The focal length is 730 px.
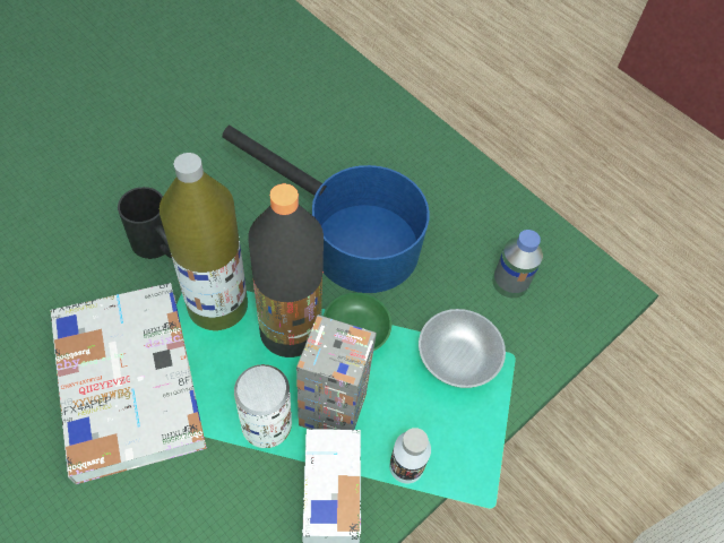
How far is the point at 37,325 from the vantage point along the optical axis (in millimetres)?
1035

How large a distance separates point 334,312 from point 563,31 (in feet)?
5.92

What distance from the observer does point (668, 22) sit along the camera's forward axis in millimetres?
2155

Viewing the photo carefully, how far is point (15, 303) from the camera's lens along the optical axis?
1.05 m

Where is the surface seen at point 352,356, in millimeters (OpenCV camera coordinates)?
(-11, 97, 833)

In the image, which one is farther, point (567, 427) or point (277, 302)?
point (567, 427)

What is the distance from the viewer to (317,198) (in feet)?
3.52

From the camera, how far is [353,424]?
92.8 cm

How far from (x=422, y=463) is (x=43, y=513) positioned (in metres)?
0.47

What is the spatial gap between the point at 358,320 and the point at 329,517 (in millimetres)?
308

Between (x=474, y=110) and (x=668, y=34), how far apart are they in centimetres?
60.5

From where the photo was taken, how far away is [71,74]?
130.2 centimetres

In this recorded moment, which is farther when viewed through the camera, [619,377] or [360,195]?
[619,377]

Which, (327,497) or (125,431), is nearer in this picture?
(327,497)

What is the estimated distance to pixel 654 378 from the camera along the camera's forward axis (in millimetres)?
1791

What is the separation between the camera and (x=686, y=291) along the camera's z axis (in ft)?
6.34

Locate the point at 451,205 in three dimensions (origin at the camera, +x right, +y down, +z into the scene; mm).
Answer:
(146, -108, 1194)
